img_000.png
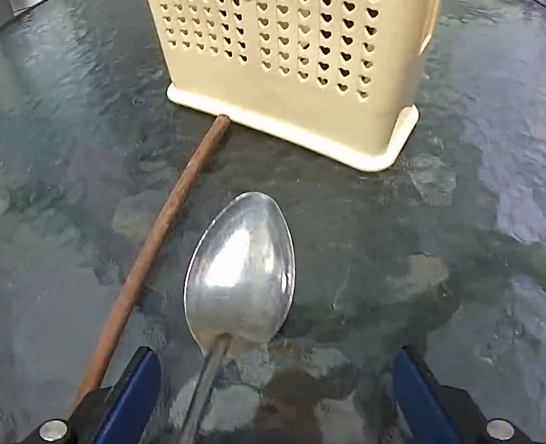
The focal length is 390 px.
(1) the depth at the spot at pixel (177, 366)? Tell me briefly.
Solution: Roughly 126 mm from the viewpoint.
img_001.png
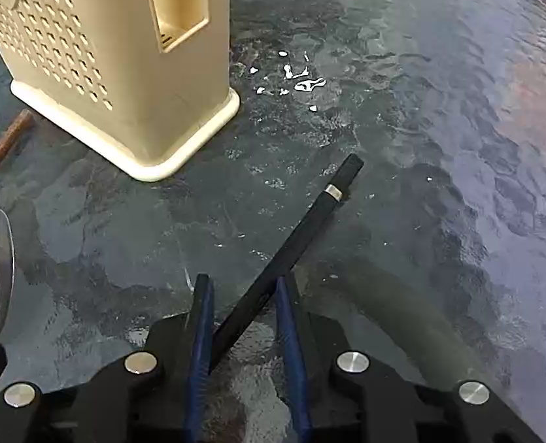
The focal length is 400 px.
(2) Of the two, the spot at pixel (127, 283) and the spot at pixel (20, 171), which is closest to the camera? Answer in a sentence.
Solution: The spot at pixel (127, 283) is closer to the camera.
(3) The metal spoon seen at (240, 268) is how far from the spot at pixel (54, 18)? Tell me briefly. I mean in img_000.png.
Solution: Somewhere around 415 mm.
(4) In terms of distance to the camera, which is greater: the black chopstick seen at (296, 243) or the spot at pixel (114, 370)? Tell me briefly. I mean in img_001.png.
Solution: The black chopstick seen at (296, 243), I'd say.
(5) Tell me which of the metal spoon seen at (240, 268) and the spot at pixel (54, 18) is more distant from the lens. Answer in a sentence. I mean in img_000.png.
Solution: It would be the spot at pixel (54, 18).
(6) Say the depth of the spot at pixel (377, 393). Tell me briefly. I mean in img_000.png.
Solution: Looks like 118 mm.
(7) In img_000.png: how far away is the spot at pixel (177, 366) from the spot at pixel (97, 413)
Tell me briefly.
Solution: ~49 mm
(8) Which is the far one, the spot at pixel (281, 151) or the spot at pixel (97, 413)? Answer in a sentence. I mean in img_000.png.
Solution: The spot at pixel (281, 151) sits farther back.
